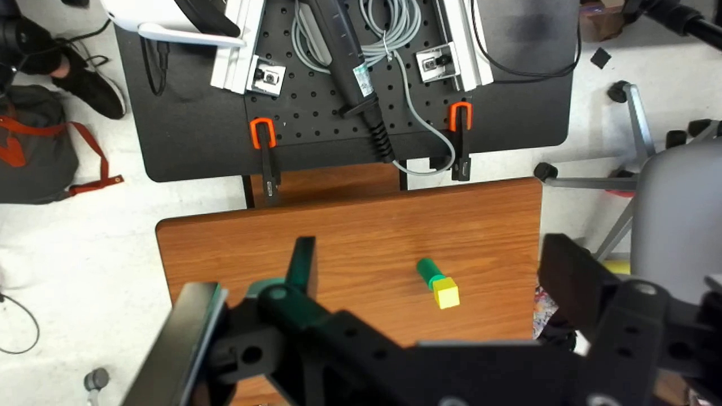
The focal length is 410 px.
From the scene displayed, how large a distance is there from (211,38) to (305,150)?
0.656 feet

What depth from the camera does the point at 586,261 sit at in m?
0.134

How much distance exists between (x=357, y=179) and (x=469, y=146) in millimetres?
221

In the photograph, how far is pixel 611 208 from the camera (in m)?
1.625

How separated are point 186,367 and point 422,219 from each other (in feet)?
1.913

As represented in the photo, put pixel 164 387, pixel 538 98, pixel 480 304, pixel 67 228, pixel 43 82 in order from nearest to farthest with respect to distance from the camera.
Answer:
pixel 164 387, pixel 538 98, pixel 480 304, pixel 43 82, pixel 67 228

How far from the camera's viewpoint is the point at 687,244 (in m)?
0.920

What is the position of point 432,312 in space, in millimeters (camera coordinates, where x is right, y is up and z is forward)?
(124, -186, 707)

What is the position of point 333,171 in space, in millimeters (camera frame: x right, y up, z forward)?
(-47, 57, 736)

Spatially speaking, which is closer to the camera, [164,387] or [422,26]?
[164,387]

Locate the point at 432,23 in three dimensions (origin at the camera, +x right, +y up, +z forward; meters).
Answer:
(0.097, 0.242, 0.558)

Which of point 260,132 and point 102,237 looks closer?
point 260,132

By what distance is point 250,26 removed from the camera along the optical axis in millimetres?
507

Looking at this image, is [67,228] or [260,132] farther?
[67,228]

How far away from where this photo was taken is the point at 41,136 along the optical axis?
1.061m

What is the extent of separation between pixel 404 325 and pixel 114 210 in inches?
42.87

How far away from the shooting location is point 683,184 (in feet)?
2.952

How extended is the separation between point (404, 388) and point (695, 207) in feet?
3.598

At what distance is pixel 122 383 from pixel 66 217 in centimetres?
65.3

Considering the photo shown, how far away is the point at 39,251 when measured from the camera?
4.372 feet

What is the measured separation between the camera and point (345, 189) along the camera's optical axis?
759 millimetres

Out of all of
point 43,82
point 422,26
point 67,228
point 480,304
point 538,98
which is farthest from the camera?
point 67,228

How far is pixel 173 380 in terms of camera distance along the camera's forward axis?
8.2 cm
